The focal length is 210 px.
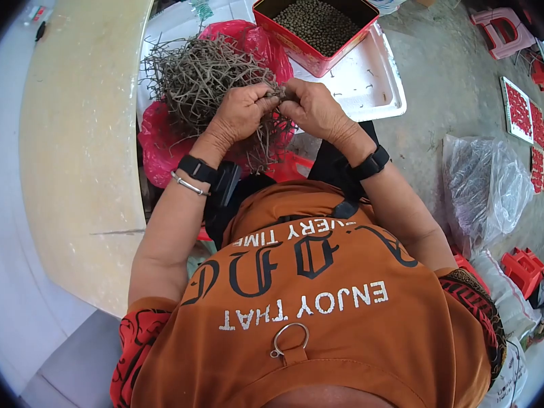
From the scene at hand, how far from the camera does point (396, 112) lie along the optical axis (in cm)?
34.6

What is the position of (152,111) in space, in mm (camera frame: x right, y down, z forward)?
(-271, -211, 383)

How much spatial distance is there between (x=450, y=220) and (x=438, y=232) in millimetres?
998

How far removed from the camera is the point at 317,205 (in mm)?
277

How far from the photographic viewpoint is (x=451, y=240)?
935 mm

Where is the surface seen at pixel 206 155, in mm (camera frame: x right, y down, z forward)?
(-89, -65, 267)

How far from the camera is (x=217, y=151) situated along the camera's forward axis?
0.275 m

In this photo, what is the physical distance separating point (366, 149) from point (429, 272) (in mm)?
173

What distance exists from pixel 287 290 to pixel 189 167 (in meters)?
0.201

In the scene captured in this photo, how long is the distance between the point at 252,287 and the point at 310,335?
0.068m

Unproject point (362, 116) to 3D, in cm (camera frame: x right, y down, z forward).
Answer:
(17.9, -17.5, 36.2)

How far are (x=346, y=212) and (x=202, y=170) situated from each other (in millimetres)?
202

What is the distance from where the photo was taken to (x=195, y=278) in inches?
7.79

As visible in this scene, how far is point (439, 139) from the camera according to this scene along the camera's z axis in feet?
2.593

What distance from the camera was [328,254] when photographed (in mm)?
180

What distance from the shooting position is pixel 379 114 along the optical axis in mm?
358

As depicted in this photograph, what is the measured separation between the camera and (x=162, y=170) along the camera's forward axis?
1.314 ft

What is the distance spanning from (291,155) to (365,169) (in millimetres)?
563
